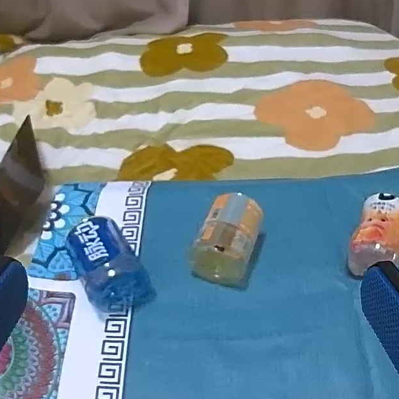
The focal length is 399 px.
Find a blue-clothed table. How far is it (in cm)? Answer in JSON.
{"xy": [263, 397], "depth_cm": 29.4}
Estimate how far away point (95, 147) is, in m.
0.902
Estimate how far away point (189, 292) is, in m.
0.389
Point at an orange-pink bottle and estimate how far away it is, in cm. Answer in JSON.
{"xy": [378, 234], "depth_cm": 35.3}
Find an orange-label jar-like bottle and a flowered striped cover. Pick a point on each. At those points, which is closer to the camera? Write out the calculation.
Orange-label jar-like bottle: pixel (227, 237), depth ~ 37.3 cm
Flowered striped cover: pixel (199, 101), depth ~ 99.2 cm
Comparison: 37.3 < 99.2
Closer: orange-label jar-like bottle
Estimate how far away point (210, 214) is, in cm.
40.6
